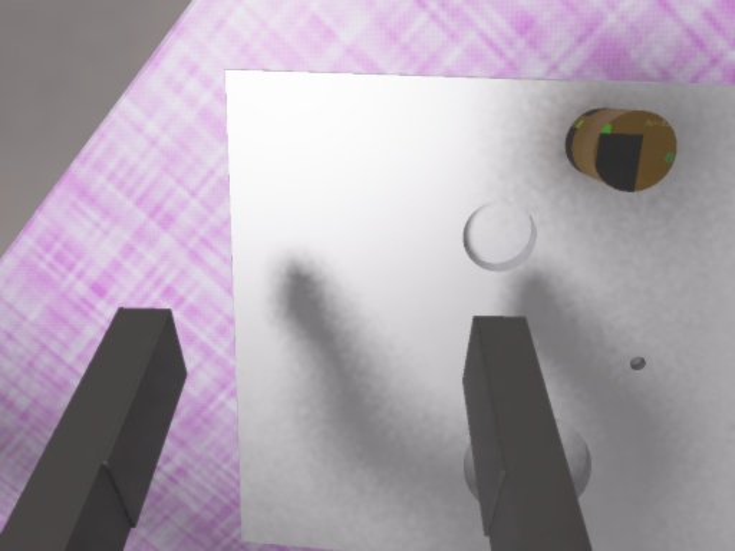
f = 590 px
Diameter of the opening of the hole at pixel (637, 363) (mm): 5
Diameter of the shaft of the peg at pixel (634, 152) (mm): 20
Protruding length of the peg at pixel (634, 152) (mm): 32
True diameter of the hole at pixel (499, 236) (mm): 23
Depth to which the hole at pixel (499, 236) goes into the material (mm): 10
